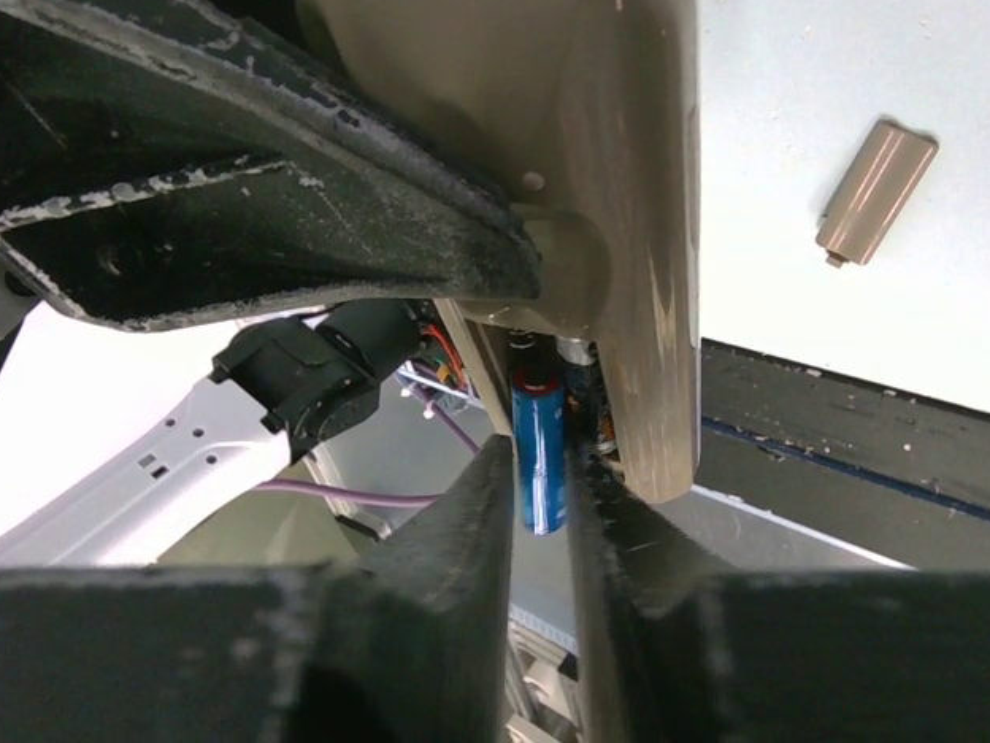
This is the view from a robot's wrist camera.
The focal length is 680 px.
Query: Looking at this frame, how far are the fingertips from the bright blue battery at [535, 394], in centimeters?
Result: approximately 2.3 centimeters
